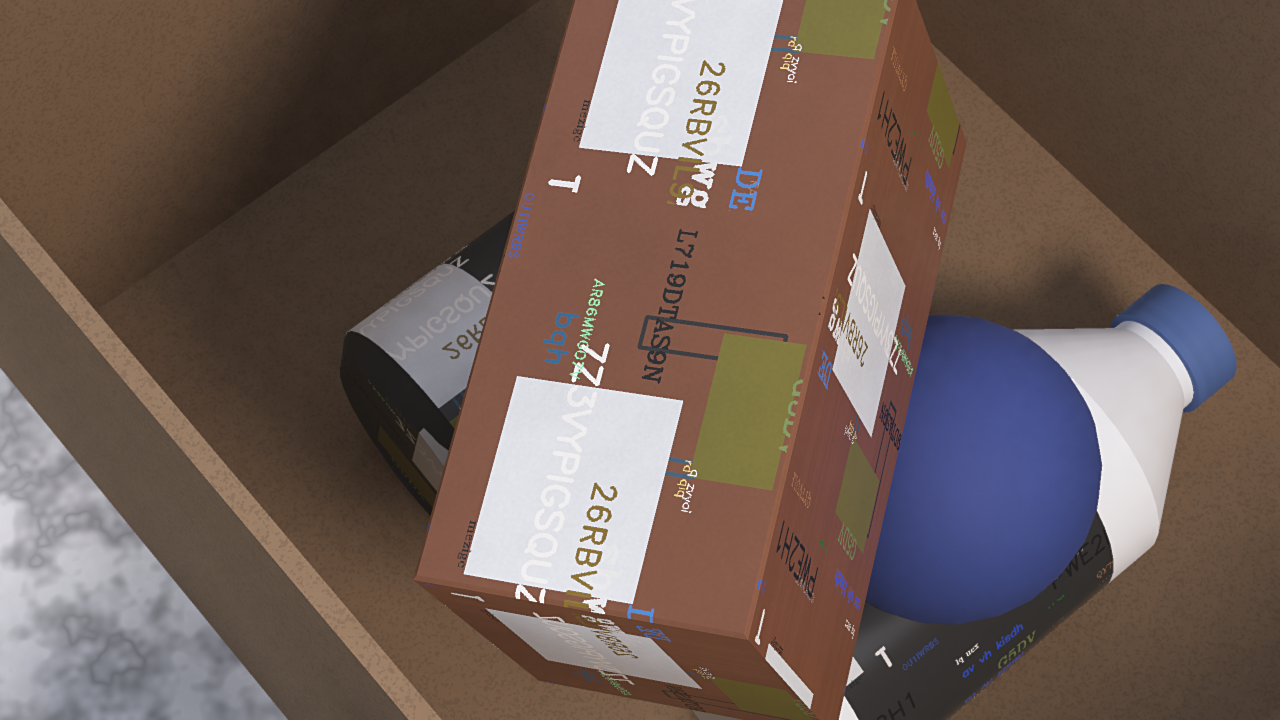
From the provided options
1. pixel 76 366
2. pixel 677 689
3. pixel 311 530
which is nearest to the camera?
pixel 677 689

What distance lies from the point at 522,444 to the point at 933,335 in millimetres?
114

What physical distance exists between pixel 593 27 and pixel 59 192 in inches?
7.91

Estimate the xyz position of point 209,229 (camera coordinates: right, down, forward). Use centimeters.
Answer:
(-11.6, -3.5, 70.0)

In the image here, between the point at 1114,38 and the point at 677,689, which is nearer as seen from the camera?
the point at 677,689

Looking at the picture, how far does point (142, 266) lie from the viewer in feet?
2.263

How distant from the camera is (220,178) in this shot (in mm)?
685

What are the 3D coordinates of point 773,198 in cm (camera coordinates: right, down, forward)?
(2.4, -2.9, 46.8)

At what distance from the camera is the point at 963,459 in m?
0.523

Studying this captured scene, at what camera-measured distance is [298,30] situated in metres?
0.659

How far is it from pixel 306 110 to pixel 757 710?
25.8cm

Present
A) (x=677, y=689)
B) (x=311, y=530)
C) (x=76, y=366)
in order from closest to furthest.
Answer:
(x=677, y=689)
(x=76, y=366)
(x=311, y=530)

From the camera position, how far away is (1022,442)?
1.726ft

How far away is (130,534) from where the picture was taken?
0.664 m

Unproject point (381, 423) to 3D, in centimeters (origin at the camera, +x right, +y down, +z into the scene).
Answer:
(-6.3, 1.6, 63.3)

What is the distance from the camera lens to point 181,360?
683 mm

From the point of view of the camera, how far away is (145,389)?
493 millimetres

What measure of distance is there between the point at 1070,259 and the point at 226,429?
0.749ft

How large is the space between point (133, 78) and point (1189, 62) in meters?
0.254

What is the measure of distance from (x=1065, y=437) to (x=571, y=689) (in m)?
0.164

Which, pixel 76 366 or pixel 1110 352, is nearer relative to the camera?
pixel 76 366

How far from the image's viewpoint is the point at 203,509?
51.7 cm
